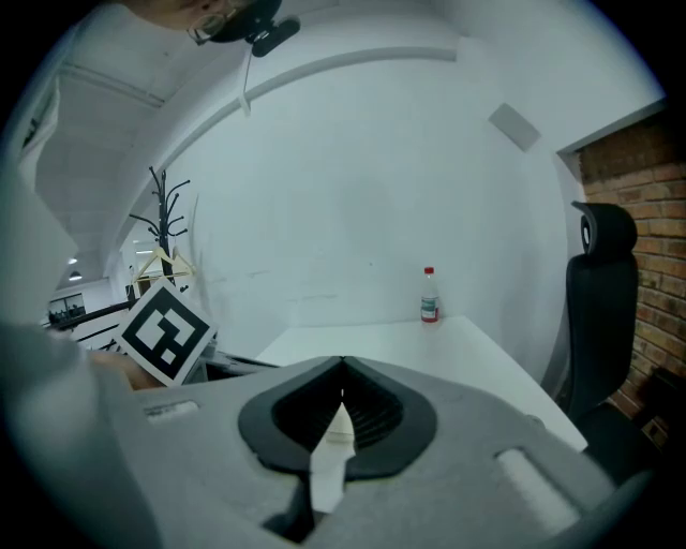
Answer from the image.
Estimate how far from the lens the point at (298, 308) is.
74.9 centimeters
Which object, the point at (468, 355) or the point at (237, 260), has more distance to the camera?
The point at (237, 260)
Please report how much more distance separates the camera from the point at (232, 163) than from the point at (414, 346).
25.0 centimeters
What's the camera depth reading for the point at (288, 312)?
76.4 centimeters
